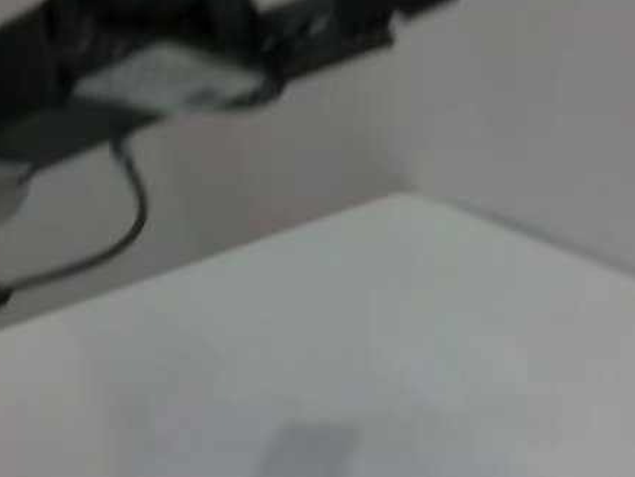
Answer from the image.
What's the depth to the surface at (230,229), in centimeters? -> 90.6 cm
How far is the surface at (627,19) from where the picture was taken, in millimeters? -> 463 mm
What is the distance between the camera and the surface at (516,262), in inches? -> 23.5 in
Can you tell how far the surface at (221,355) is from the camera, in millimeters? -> 561 mm
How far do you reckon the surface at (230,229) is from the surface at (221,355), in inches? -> 14.0 in
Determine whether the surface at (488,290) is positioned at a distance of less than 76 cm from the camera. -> yes
